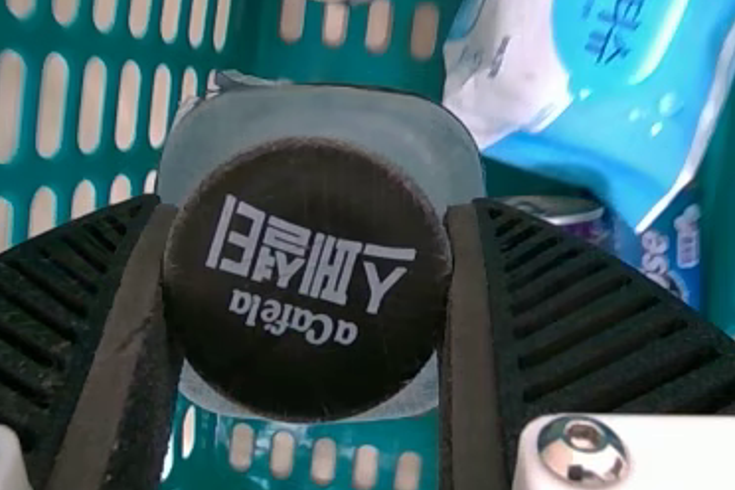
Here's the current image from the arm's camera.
A lid slides in horizontally and hides the blue-white packet at (597, 30) only after hiding the black cap at (309, 257). From which side of the image does it enter: right or left? left
As the camera sees it, on which side, right or left, is the blue-white packet at (597, 30) free to be touched without a sideways swipe also catching the black cap at (309, 257)? right
If the true camera distance of the blue-white packet at (597, 30) were mistakenly recorded as the distance of the black cap at (309, 257), would the recorded value for the black cap at (309, 257) be too high or too low? too high
